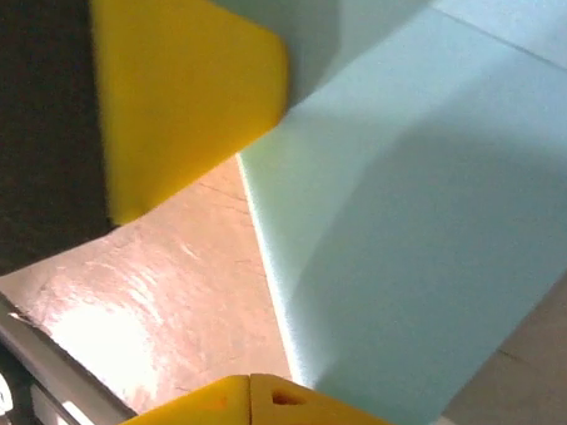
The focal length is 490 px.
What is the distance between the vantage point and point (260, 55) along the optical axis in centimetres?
8.0

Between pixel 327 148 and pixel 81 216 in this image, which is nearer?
pixel 81 216

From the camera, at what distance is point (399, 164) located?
84 mm

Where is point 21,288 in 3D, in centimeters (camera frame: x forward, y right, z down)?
(19.7, -11.0, 3.2)

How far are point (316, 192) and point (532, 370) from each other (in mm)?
47

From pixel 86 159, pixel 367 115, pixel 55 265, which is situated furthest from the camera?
pixel 55 265

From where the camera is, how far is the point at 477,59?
0.238 feet

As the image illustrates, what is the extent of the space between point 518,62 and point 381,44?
20mm

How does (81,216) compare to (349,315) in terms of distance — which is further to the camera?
(349,315)

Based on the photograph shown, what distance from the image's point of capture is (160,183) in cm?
6.9

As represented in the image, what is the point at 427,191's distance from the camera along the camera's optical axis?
83 millimetres

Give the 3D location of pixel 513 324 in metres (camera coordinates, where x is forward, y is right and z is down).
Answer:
(0.081, 0.036, 0.018)

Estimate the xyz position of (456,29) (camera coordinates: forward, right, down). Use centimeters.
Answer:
(7.3, 2.5, -2.6)

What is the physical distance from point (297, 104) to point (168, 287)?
0.223 ft

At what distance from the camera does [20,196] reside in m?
0.062

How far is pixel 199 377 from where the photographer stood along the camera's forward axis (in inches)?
5.45

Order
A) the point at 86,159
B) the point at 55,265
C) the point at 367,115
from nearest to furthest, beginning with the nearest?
the point at 86,159, the point at 367,115, the point at 55,265

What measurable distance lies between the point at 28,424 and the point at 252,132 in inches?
9.06

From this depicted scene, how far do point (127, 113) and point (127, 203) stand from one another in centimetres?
1.3

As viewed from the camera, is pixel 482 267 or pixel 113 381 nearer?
pixel 482 267

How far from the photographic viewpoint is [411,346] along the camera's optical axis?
9.3 cm

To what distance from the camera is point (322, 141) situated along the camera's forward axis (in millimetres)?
91
